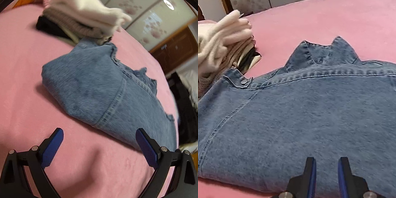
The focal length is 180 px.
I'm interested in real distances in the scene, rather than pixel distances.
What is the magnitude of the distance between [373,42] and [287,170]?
1.310 ft

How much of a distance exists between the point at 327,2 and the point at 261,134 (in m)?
1.112

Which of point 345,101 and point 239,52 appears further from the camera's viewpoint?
point 239,52

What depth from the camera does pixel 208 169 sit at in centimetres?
23.5

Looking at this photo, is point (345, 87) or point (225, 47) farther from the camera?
point (225, 47)

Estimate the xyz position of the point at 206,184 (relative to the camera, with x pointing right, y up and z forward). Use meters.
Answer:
(-0.157, -0.133, 0.241)

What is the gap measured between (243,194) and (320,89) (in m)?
0.217

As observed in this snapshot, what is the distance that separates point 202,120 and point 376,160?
0.329 metres

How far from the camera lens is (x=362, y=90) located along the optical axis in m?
0.283

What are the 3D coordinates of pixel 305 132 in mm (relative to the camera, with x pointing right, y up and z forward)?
(11, -46, 243)

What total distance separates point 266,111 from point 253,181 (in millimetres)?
132

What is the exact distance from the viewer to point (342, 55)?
36.7 centimetres

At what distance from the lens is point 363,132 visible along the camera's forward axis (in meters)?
0.216

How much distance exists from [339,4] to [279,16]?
39.2cm

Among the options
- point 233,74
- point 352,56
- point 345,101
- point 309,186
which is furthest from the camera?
point 233,74

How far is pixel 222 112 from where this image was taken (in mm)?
339

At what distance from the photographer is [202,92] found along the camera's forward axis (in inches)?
16.98

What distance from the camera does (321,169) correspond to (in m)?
0.187

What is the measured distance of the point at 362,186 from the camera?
80mm

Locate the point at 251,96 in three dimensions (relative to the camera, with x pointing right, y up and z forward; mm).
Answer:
(-97, 6, 369)

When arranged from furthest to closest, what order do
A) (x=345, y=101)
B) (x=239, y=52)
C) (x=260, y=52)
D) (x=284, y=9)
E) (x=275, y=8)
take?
(x=275, y=8), (x=284, y=9), (x=260, y=52), (x=239, y=52), (x=345, y=101)

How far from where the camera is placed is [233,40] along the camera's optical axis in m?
0.491

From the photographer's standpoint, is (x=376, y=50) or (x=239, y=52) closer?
(x=376, y=50)
